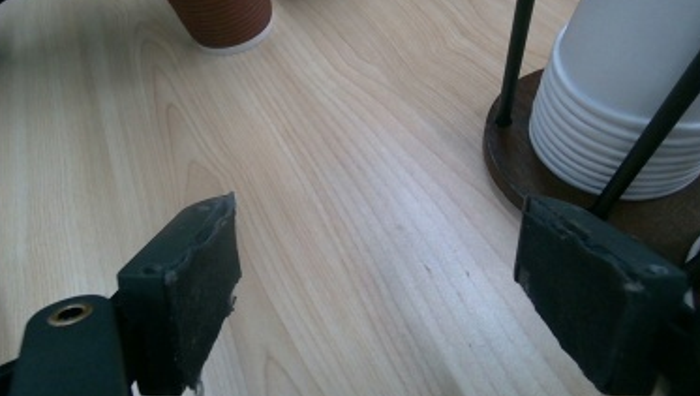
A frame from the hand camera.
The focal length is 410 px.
Going straight from the brown cup at (x=216, y=8) to the dark round holder at (x=511, y=162) covers 20.8 cm.
Going straight from the spot at pixel (x=265, y=383) to the spot at pixel (x=310, y=372) covers 2.0 cm.
Going straight from the spot at pixel (x=428, y=49) to the spot at pixel (x=475, y=158) covers 9.3 cm.
Going straight from the spot at pixel (x=151, y=303) to the spot at pixel (x=445, y=350) covers 13.2 cm.
When the dark round holder at (x=511, y=162) and the spot at pixel (x=265, y=383) are compared by distance to the camera, the closer is the spot at pixel (x=265, y=383).
The distance between the camera and the brown cup at (x=216, y=8) comes out to 26.4 cm.
